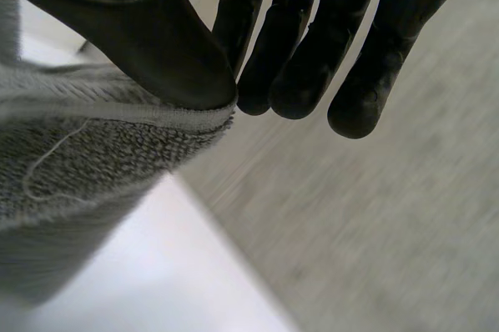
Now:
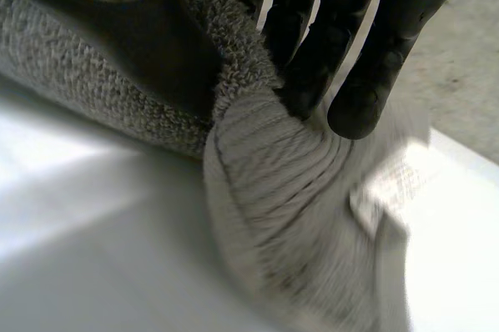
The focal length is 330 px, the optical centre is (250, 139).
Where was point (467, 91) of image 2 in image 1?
[308, 283]
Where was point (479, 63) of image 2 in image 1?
[320, 264]
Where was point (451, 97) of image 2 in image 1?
[296, 283]
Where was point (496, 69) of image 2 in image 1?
[330, 273]
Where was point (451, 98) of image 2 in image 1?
[295, 284]
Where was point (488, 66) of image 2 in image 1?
[325, 269]
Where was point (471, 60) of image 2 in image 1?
[315, 259]
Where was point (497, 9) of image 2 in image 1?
[339, 227]
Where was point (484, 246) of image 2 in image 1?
out of view
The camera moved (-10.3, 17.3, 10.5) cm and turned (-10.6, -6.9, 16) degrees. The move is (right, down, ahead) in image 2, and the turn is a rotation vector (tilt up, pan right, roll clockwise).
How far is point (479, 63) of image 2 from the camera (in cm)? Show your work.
Match in image 1: (320, 264)
Lens distortion: small
With the camera's turn undone = (320, 264) rotated by (10.6, 6.9, -16) degrees = (382, 173)
Parallax in y = 173 - 63 = 110 px
Pixels from centre = 173 - 139 = 34 px
Depth = (focal length × move down - pixels from centre × move ahead) / parallax = (330 × 17.3 - 34 × 10.5) / 110 = (5709 - 357) / 110 = 5352 / 110 = 48.7 cm
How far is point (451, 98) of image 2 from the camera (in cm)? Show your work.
Match in image 1: (295, 284)
Lens distortion: small
With the camera's turn undone = (295, 284) rotated by (10.6, 6.9, -16) degrees = (361, 197)
Parallax in y = 197 - 98 = 99 px
Pixels from centre = 197 - 139 = 58 px
Depth = (focal length × move down - pixels from centre × move ahead) / parallax = (330 × 17.3 - 58 × 10.5) / 99 = (5709 - 609) / 99 = 5100 / 99 = 51.5 cm
